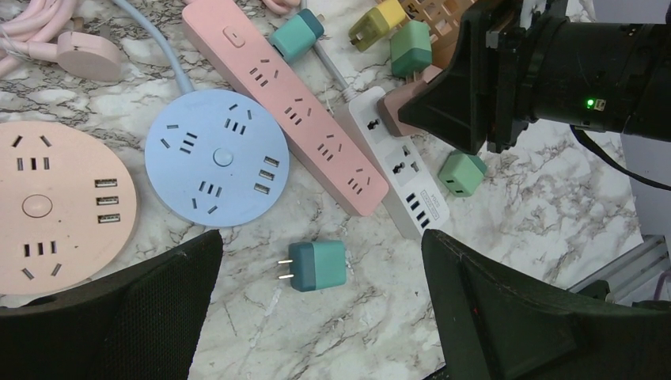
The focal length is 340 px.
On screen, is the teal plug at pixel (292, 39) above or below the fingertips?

above

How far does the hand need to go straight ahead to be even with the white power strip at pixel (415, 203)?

13.2 cm

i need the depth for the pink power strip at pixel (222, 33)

27.3 cm

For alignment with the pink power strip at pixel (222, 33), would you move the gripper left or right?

left

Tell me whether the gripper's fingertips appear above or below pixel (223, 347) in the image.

above

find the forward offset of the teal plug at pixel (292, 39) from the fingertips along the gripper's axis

20.4 cm

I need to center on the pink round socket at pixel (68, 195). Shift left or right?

left

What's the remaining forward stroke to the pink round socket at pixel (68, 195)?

6.0 cm

